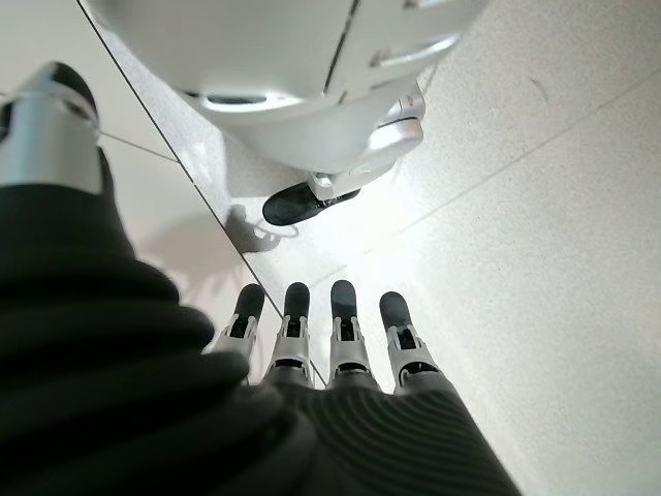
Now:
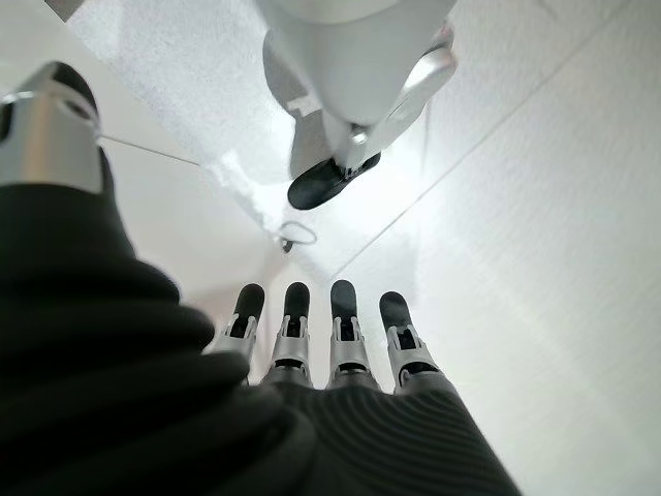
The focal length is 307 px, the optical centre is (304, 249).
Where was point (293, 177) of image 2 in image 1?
[269, 193]
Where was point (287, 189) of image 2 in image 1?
[262, 204]
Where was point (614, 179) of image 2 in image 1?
[570, 253]
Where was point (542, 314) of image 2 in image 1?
[484, 368]
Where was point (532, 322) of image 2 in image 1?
[473, 374]
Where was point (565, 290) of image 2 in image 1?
[508, 349]
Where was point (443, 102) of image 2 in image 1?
[428, 150]
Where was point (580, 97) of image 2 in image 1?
[554, 172]
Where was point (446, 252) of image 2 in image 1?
[406, 292]
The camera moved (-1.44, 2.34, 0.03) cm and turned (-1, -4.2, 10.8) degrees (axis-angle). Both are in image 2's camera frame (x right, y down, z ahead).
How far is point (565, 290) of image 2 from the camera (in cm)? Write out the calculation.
Same point in image 1: (508, 349)
Lens distortion: small
Corrected for the turn = (508, 349) rotated by (1, 4.2, -10.8) degrees = (557, 304)
Parallax in y = 304 - 290 = 14 px
Pixels from centre = 304 - 249 = 55 px
Depth = (focal length * move down - pixels from centre * move ahead) / parallax = (307 * 2.34 - 55 * 0.03) / 14 = (718.38 - 1.65) / 14 = 716.73 / 14 = 51.2 cm
